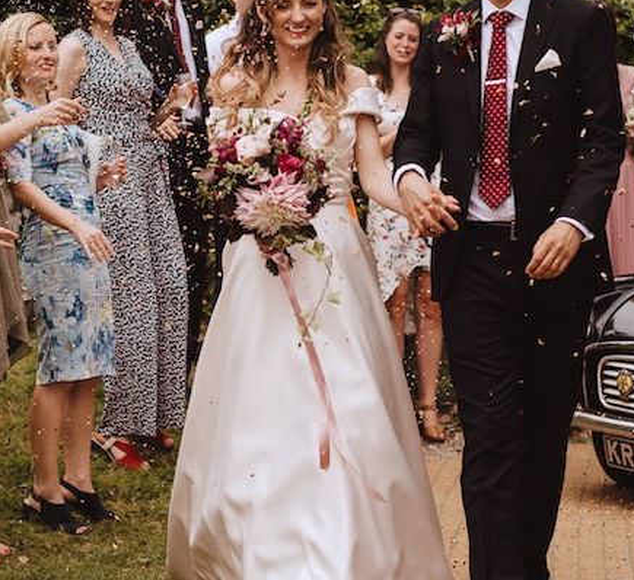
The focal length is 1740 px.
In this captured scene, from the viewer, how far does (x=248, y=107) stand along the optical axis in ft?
20.7

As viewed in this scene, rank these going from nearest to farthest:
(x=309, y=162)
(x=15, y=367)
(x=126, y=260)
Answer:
1. (x=309, y=162)
2. (x=126, y=260)
3. (x=15, y=367)

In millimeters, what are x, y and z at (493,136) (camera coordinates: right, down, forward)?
(562, -490, 5526)

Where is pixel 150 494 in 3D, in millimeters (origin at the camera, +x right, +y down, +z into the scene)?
(-796, 980, 8368)

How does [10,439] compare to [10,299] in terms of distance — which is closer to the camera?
[10,299]

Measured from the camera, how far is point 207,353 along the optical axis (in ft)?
20.4

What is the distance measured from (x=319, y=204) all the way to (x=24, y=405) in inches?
194

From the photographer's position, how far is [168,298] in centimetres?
888

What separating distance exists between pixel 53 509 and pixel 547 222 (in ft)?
9.91

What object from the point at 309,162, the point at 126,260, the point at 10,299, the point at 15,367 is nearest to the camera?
the point at 309,162

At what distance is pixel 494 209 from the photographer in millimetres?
5525

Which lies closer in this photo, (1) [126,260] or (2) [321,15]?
(2) [321,15]

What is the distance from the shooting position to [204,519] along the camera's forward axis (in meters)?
6.03

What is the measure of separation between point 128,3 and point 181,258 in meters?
1.34

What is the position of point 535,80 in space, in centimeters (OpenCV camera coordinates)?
(69, -66, 547)

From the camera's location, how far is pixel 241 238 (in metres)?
6.23

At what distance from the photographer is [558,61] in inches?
214

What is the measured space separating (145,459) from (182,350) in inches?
23.7

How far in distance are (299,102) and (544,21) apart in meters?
1.18

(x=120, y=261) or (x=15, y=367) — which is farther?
(x=15, y=367)

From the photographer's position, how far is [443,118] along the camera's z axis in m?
5.63

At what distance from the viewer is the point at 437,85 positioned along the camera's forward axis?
5.64 m

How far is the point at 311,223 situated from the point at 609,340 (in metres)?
2.42
